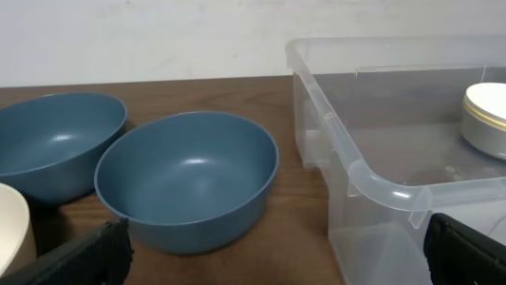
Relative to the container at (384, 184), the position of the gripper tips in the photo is lower.
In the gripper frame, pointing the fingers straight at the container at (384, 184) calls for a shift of 59 mm to the right and 28 mm down.
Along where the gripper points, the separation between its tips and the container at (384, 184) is 60 mm.
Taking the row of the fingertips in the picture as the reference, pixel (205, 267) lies below it.
